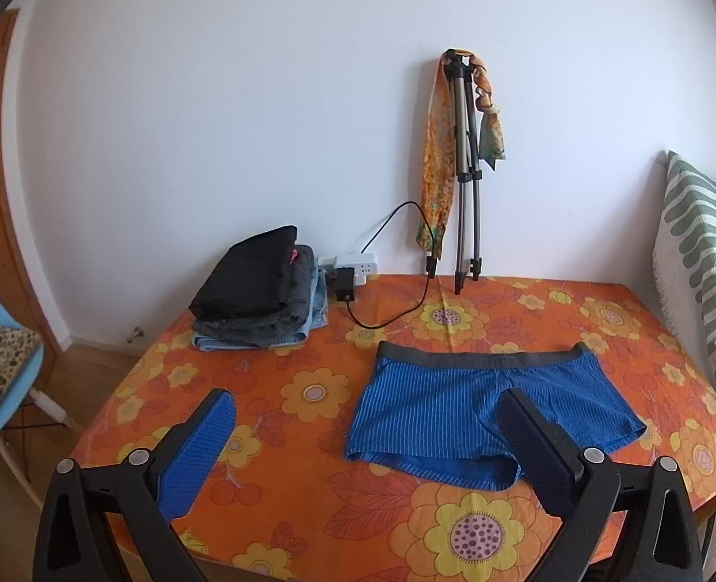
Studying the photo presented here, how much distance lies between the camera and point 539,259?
67.1cm

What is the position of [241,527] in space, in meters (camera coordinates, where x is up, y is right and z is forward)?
(-0.253, -0.127, 0.240)

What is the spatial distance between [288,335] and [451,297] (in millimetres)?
348

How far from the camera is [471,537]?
21.8cm

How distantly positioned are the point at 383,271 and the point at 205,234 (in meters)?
0.490

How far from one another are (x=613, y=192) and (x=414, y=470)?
77.3cm

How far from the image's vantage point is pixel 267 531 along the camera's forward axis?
0.239m

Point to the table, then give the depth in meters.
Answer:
(283, 519), 0.253 meters

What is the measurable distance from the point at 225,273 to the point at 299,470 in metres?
0.402

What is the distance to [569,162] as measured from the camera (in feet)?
1.773

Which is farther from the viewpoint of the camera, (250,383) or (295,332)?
(295,332)

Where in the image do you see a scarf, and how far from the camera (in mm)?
(436,167), 578 mm

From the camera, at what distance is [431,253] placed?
706mm

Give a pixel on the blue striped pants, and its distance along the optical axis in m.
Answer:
(479,414), 0.351 m

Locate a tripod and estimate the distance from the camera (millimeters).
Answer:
[466,177], 533 millimeters

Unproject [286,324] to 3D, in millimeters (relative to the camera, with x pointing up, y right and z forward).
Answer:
(-56, -121, 506)

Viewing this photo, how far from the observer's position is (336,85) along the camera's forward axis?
541 mm

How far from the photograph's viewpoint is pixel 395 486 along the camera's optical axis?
28.8 centimetres

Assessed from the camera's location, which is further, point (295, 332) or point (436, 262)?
point (436, 262)

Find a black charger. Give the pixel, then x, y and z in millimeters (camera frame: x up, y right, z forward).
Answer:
(345,283), at (16, -25, 633)

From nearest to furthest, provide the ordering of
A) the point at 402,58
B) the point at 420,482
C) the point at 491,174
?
the point at 420,482 → the point at 402,58 → the point at 491,174

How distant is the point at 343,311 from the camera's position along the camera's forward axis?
2.017ft
